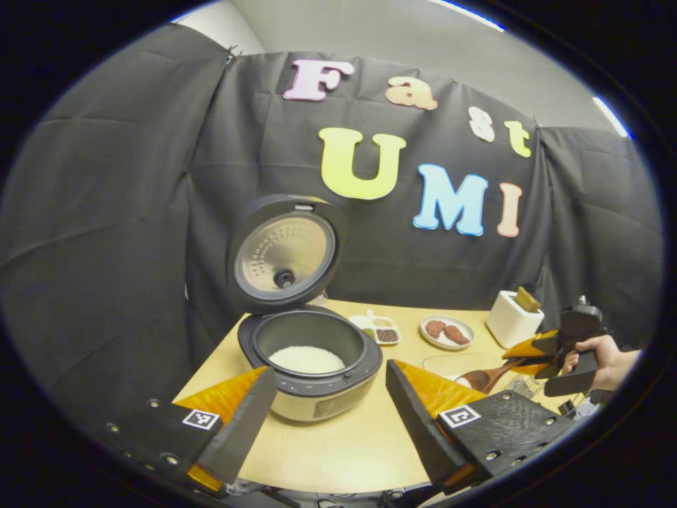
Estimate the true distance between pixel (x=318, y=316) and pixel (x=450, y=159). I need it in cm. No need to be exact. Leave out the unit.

89

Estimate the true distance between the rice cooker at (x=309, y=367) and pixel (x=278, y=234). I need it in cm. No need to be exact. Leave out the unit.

32

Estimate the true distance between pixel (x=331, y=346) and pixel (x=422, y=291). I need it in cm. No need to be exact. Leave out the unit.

64

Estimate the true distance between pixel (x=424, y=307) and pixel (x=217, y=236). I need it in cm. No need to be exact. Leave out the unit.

100

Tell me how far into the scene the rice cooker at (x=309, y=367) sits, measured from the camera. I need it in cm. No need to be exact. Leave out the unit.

42

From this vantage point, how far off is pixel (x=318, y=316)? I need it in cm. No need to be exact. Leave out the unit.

49

